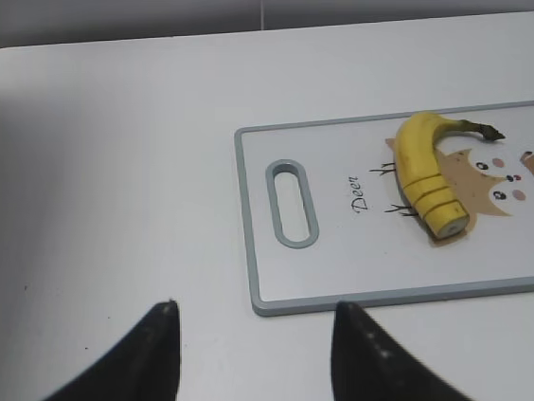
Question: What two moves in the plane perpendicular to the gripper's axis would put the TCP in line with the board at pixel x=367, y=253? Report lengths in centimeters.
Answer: 10.1 cm right and 10.2 cm down

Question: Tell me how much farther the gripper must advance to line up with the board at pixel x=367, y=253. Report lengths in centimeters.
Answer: 26.6 cm

